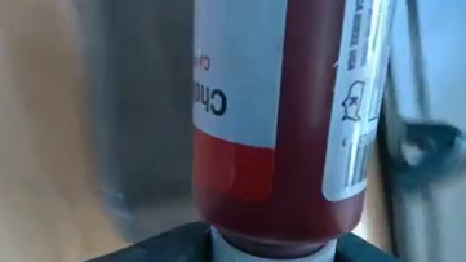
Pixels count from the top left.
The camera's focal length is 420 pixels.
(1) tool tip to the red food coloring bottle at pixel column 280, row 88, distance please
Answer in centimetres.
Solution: about 5.0 cm
